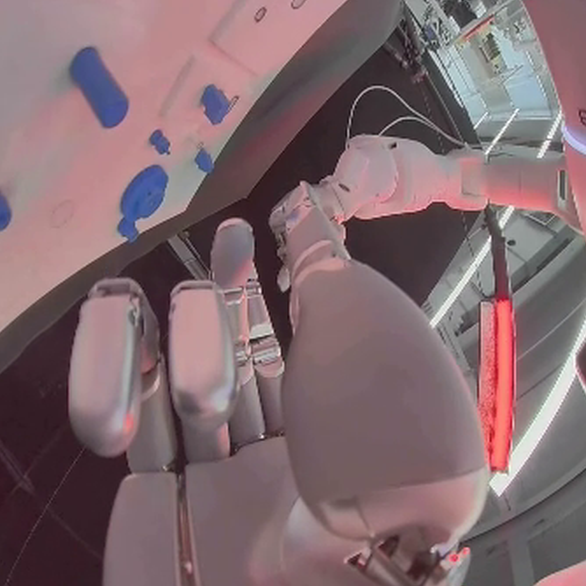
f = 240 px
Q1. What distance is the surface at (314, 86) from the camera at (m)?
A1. 0.460 meters

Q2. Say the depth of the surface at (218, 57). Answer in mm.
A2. 173 millimeters

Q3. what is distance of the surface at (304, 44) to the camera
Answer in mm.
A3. 262 millimeters

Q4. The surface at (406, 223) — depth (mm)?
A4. 1275 millimeters

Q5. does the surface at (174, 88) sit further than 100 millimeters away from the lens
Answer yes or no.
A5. Yes

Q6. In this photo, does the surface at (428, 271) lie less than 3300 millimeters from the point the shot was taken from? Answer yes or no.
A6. Yes

